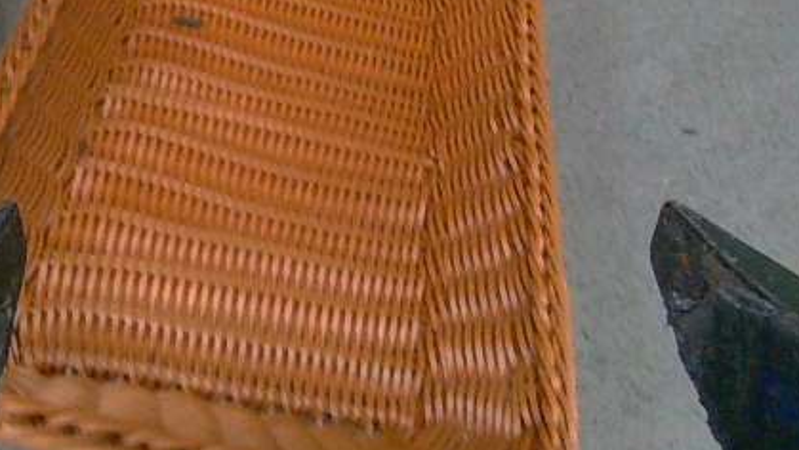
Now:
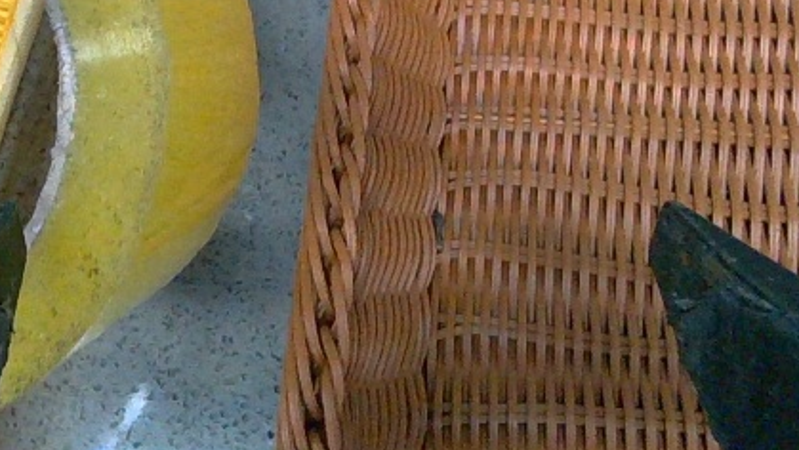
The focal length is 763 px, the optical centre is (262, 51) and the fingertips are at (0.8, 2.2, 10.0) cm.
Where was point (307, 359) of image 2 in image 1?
out of view
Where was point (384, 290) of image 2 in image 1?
[29, 156]
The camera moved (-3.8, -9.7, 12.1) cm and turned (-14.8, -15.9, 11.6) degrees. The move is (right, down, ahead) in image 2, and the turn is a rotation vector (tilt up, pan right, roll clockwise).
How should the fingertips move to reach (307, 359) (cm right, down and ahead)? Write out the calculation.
Same point in image 1: out of view, so can't triangulate
Depth by eye ≈ 17.8 cm
Right of the camera = (x − centre x) × depth / focal length = (307 − 262) × 17.8 / 763 = 1.0 cm
Down from the camera = (y − centre y) × depth / focal length = (359 − 51) × 17.8 / 763 = 7.2 cm
Offset = (right, down, depth) − fingertips = (1.0, 7.2, 17.8) − (0.8, 2.2, 10.0) = (0.2, 5.0, 7.8) cm
If I closed now, would that point be between the fingertips? no
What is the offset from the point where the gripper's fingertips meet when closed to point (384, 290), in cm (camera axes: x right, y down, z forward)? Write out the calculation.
Same point in image 1: (29, 156)
Lens distortion: small
With the camera's turn undone = (29, 156) rotated by (14.8, 15.9, -11.6) degrees = (253, -21)
Parallax in y = -21 − 290 = -311 px
Pixels from centre = -21 − 51 = -72 px
Depth = (focal length × move down − pixels from centre × move ahead) / parallax = (763 × (-9.7) − (-72) × 12.1) / (-311) = (-7401.1 − (-871.2)) / (-311) = -6529.9 / (-311) = 21.0 cm
Right of the camera = (x − centre x) × depth / focal length = (384 − 262) × 21.0 / 763 = 3.4 cm
Down from the camera = (y − centre y) × depth / focal length = (290 − 51) × 21.0 / 763 = 6.6 cm
Offset = (right, down, depth) − fingertips = (3.4, 6.6, 21.0) − (0.8, 2.2, 10.0) = (2.6, 4.4, 11.0) cm
If I closed now, would that point be between the fingertips? no
